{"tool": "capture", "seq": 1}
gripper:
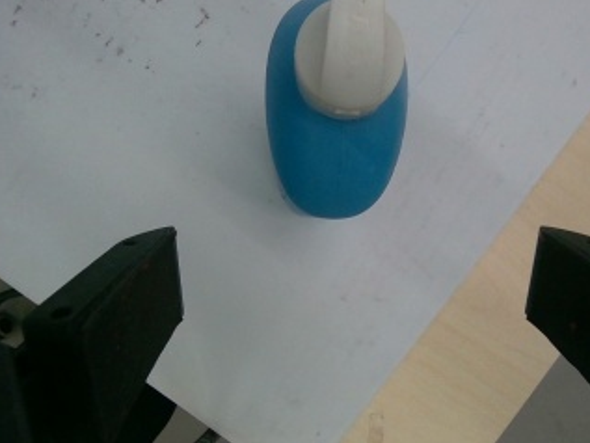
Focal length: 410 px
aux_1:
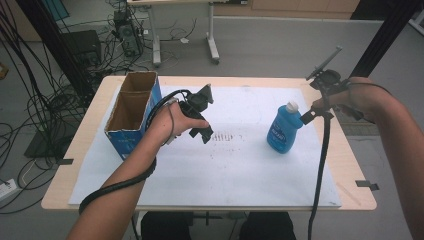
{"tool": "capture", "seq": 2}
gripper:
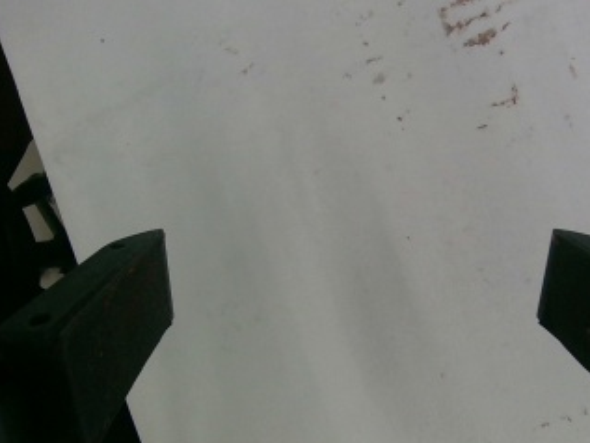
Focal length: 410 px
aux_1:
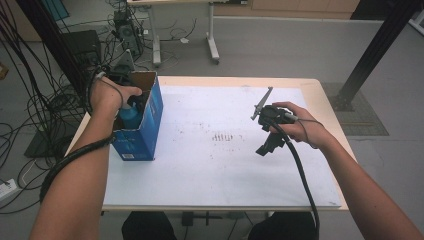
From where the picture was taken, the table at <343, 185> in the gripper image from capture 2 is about 21 centimeters away.
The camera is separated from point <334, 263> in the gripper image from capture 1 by 31 centimeters.
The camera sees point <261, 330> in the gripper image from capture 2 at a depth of 22 centimeters.
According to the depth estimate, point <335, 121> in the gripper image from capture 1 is 13 centimeters from the camera.
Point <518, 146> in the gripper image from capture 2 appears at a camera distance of 20 centimeters.
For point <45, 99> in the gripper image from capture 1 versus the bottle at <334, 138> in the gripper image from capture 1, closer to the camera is the bottle at <334, 138> in the gripper image from capture 1.
